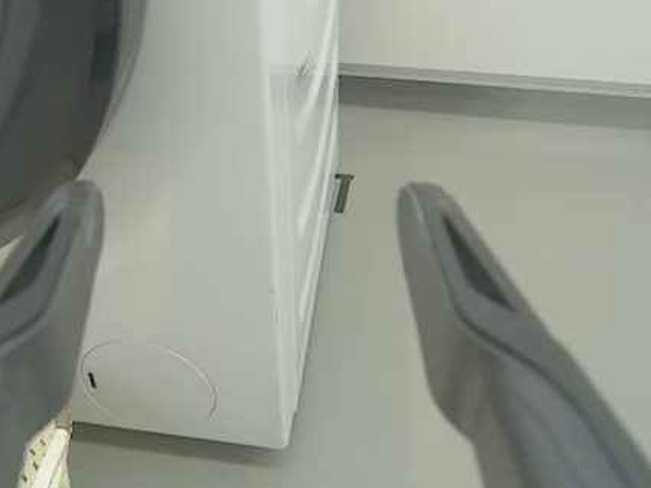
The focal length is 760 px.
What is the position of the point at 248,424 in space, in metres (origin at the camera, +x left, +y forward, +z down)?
(0.060, 0.594, 0.134)

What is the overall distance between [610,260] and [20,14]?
68.3 cm

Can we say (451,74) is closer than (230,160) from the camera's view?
No

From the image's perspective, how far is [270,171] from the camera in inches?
17.33

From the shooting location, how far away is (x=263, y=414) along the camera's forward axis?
0.585 meters

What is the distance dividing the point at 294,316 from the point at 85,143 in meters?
0.250

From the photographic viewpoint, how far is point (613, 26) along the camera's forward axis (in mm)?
947

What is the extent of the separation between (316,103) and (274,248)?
19.5 cm

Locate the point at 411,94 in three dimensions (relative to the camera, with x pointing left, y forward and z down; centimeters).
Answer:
(-12.3, 110.9, -21.8)

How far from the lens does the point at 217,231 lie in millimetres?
472

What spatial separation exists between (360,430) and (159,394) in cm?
17.9

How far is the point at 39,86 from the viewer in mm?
374

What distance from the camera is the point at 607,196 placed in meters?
0.939

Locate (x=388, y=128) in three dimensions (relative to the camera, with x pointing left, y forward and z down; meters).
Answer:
(-0.083, 1.031, -0.156)

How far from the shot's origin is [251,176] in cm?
44.2

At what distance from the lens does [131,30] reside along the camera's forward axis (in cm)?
36.4

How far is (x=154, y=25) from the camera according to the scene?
382 mm

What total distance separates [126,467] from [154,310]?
0.565ft
